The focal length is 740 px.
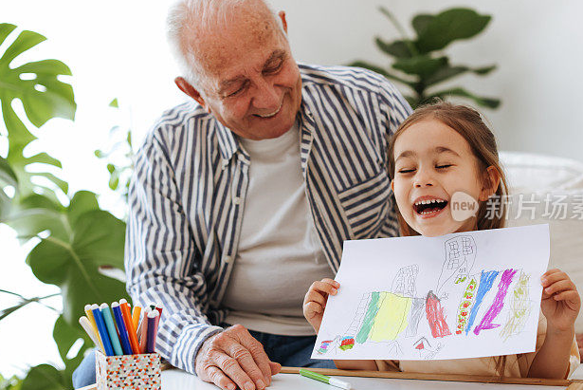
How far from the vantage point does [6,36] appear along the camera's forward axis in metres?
1.65

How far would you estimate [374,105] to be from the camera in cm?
153

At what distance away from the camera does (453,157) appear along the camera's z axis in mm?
1096

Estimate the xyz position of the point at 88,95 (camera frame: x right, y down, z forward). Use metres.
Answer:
(-0.59, -0.29, 2.14)

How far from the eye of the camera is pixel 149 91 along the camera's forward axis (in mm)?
2060

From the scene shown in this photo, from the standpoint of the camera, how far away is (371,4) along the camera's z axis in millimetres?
2985

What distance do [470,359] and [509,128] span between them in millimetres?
1910

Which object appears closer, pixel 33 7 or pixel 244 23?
pixel 244 23

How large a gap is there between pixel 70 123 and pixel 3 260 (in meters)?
0.43

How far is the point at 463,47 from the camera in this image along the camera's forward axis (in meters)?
2.93

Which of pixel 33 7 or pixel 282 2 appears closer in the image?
pixel 33 7

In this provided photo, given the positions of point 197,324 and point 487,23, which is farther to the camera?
point 487,23

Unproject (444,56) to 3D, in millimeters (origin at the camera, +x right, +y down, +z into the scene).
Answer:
(549, -497, 2664)

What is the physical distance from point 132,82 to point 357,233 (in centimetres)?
93

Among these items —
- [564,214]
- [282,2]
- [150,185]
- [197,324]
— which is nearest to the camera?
[197,324]

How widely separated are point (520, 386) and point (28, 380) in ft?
4.15

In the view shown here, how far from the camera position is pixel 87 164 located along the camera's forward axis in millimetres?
2175

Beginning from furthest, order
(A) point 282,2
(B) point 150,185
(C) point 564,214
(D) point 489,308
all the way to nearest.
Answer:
(A) point 282,2 → (C) point 564,214 → (B) point 150,185 → (D) point 489,308

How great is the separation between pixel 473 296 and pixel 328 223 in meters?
0.51

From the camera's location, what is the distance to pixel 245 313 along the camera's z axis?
150 cm

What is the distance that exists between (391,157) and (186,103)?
0.55 m

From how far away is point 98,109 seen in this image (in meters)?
2.16

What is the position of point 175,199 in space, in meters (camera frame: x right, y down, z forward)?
(-0.23, 0.01, 1.47)
